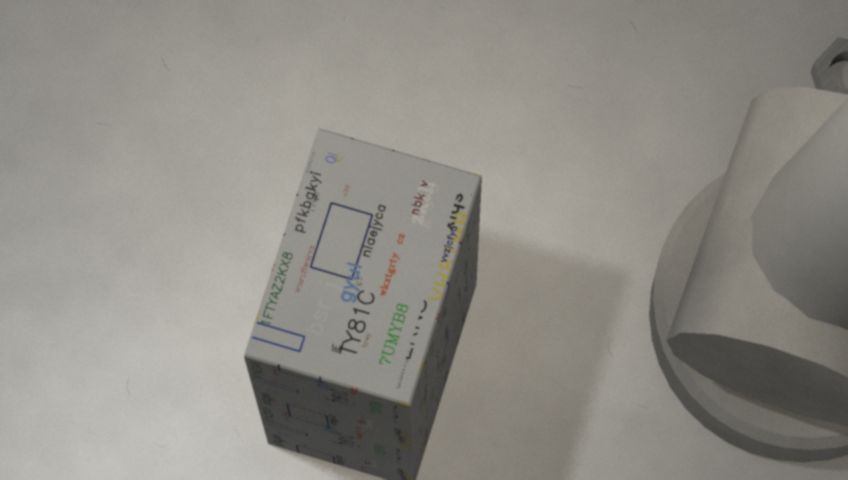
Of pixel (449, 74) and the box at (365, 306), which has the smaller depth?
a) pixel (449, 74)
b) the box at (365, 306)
b)
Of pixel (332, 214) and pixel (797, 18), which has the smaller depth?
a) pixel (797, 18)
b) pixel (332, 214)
b)
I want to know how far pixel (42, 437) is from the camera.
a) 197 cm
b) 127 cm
b)
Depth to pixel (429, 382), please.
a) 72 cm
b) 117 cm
b)
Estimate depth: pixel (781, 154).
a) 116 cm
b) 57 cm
a)
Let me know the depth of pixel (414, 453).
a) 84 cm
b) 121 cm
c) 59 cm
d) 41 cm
b)
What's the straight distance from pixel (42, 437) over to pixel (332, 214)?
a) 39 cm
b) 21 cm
b)
